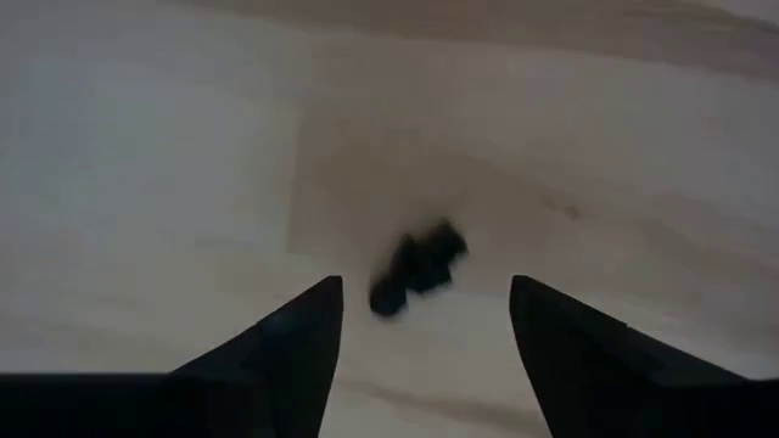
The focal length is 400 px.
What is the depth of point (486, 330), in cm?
13.4
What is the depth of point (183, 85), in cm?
11.3
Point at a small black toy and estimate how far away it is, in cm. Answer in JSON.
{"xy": [426, 256], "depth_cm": 12.5}
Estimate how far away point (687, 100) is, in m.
0.106
